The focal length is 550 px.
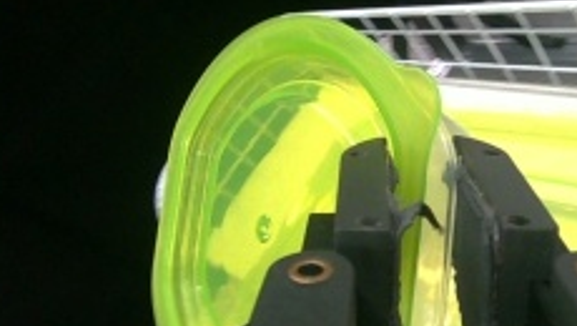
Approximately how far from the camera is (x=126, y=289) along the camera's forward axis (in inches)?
52.37

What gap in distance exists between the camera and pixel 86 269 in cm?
126.7

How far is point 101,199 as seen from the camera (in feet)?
4.118

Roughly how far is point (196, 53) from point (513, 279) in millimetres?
1284

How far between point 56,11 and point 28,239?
456 mm

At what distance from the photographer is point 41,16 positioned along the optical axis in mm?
1094

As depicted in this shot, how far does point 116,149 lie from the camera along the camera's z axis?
1.248m

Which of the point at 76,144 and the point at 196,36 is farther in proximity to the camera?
the point at 196,36

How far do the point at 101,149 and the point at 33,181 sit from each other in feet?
0.461

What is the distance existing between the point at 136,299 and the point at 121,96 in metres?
0.477

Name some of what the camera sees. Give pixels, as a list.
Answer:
- green container (269, 229)

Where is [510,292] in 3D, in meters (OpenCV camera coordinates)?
(0.031, 0.018, 0.073)

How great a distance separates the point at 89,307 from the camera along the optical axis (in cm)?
128.2

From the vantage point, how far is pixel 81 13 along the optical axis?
3.724 feet

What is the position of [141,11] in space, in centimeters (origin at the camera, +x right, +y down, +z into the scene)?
(-30.3, -32.2, 120.5)

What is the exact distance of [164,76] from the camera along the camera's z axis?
1272mm
